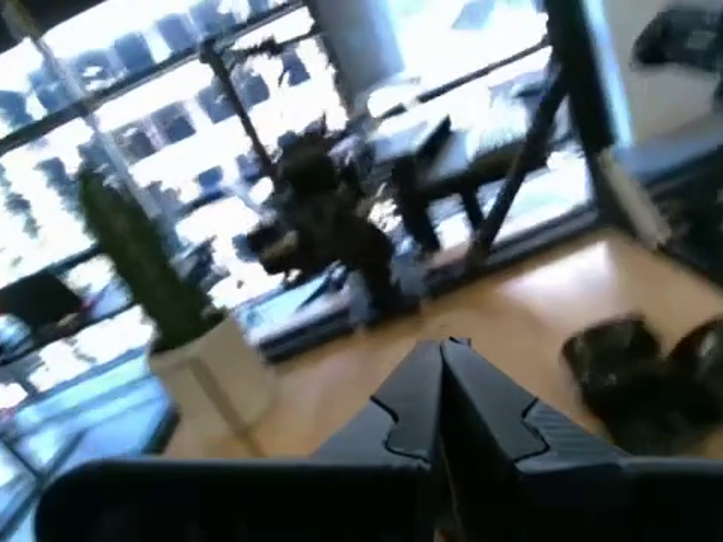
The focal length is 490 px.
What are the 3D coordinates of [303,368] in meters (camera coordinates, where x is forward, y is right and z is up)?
(0.763, -0.089, -0.151)

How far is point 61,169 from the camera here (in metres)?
3.14

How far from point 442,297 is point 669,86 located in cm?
252.3

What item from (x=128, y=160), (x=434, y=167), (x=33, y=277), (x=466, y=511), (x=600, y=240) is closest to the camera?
(x=466, y=511)

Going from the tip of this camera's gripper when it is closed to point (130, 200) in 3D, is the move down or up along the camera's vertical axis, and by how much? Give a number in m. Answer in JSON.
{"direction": "up", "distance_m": 0.101}

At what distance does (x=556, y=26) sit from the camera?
2.011 ft

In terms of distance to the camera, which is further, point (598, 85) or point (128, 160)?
point (128, 160)

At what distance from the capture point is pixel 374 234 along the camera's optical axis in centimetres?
58.4

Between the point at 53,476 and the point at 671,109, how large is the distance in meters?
3.91

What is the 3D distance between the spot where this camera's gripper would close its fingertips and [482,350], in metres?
0.52

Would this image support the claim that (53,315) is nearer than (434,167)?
No

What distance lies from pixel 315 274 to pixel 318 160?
0.447 ft

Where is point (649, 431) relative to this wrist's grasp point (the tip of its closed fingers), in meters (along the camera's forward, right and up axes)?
(0.275, 0.221, -0.113)

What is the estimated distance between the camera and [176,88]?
9.851 feet

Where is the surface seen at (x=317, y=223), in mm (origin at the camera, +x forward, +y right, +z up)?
(576, -51, 55)

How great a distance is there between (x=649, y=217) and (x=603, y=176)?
89 mm

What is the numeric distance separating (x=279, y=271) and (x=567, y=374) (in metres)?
0.34

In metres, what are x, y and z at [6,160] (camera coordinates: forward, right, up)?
(3.102, -2.151, 0.672)

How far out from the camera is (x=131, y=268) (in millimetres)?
592

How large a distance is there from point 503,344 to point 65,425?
3580mm

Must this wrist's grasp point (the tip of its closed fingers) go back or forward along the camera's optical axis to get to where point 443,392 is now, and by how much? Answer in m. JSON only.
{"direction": "back", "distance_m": 0.027}

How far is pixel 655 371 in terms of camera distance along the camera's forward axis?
41.6 cm

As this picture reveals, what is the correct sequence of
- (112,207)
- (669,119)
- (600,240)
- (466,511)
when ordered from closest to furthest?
(466,511)
(112,207)
(600,240)
(669,119)

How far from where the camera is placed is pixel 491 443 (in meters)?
0.06

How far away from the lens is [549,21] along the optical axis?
614 millimetres

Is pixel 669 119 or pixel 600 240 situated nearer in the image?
pixel 600 240

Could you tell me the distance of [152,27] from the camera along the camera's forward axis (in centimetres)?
289.0
